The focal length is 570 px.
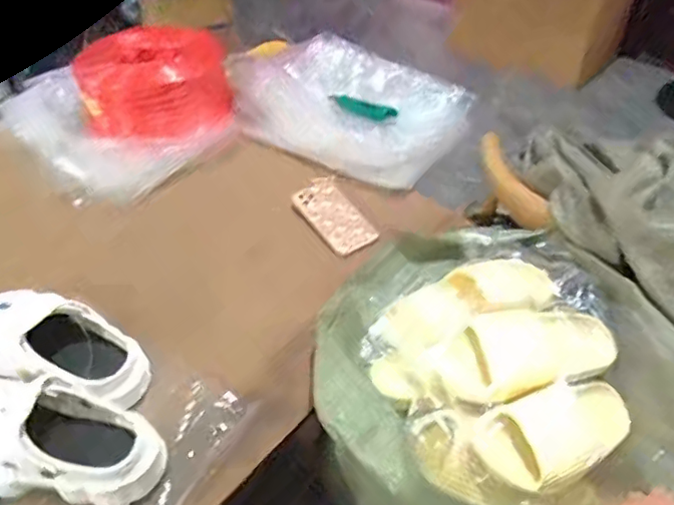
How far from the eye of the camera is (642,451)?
0.660 metres

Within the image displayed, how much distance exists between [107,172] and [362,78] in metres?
0.513

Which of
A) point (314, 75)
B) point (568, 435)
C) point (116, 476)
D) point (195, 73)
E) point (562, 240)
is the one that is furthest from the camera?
point (314, 75)

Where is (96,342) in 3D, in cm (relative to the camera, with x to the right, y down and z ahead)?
(-29.6, 11.0, 70.6)

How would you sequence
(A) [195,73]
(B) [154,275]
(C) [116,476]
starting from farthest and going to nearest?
(A) [195,73] → (B) [154,275] → (C) [116,476]

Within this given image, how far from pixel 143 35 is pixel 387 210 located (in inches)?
22.91

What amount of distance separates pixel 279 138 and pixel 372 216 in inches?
10.18

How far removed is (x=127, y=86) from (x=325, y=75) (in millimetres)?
380

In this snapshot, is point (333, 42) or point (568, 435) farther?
point (333, 42)

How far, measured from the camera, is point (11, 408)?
64.7 cm

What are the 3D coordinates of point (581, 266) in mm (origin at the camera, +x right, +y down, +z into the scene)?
(338, 19, 793)

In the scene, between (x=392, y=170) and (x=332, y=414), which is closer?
(x=332, y=414)

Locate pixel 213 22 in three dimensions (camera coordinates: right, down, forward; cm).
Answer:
(-46.5, -86.4, 215.3)

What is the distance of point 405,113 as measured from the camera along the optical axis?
107.3cm

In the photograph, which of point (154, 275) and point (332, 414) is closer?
point (332, 414)

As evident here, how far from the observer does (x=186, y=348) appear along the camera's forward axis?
2.807 ft

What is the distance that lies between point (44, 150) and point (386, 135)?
24.62 inches

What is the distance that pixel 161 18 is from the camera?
218.2cm

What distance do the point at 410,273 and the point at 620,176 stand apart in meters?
0.311

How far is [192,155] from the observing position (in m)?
1.027

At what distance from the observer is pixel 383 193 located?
0.962 metres

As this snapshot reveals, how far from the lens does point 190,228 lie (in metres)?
0.980

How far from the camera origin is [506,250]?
806 mm
